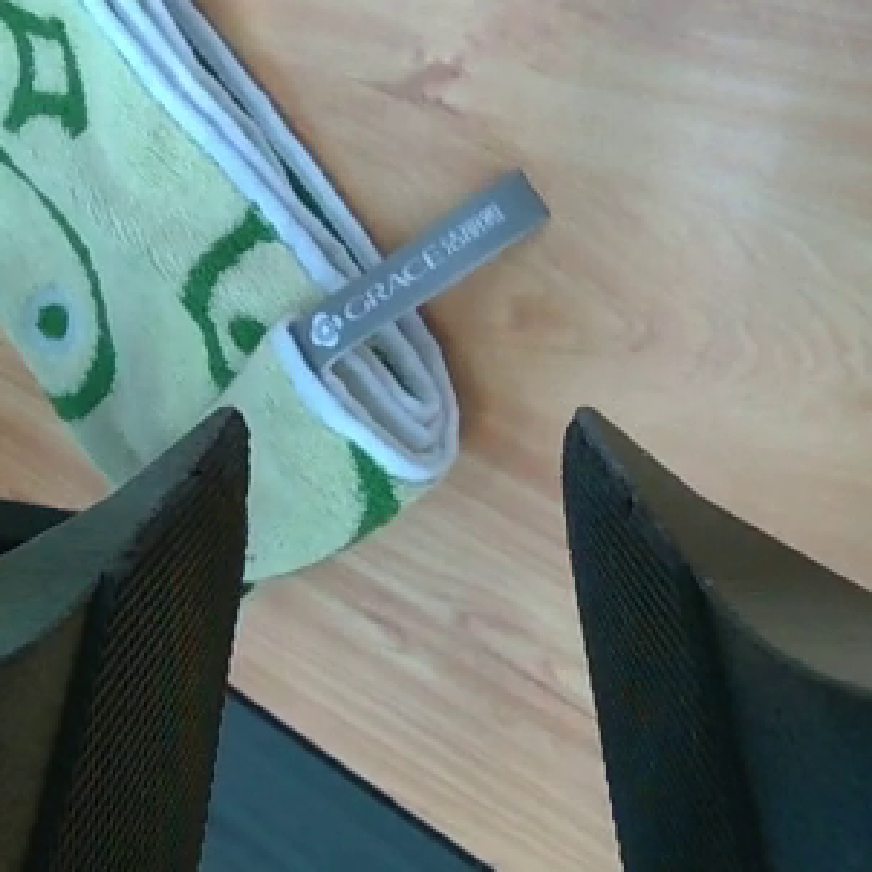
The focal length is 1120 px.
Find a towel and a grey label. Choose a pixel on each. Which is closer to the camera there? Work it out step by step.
Towel: pixel (82, 203), depth ≈ 29.4 cm
Grey label: pixel (414, 281), depth ≈ 23.2 cm
Comparison: 23.2 < 29.4
Answer: grey label
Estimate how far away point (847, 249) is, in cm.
19.2
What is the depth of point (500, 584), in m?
0.264
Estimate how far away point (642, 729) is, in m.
0.099
